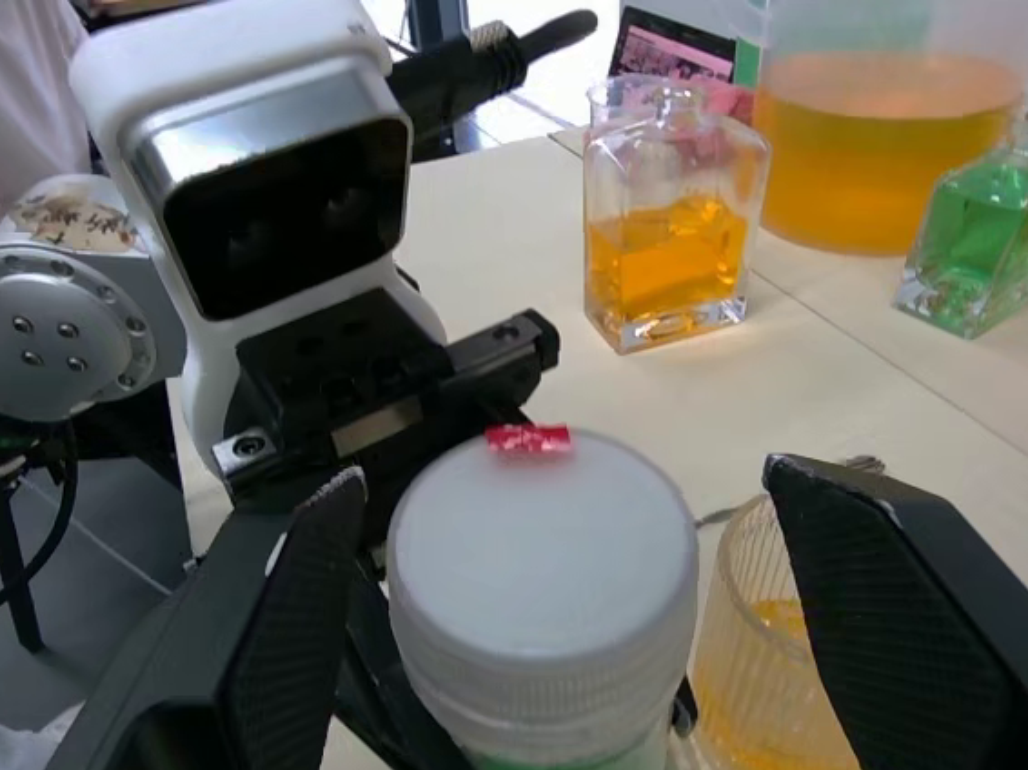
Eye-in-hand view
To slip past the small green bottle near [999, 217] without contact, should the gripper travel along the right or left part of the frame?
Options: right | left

left

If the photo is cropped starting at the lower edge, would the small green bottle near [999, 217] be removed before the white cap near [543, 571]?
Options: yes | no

no

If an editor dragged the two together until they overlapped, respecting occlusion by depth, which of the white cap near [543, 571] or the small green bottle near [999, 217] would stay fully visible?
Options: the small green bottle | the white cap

the white cap

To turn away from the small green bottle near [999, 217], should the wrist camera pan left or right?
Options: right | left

left

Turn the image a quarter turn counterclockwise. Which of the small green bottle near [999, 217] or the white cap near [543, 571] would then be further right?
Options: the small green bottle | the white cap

the white cap

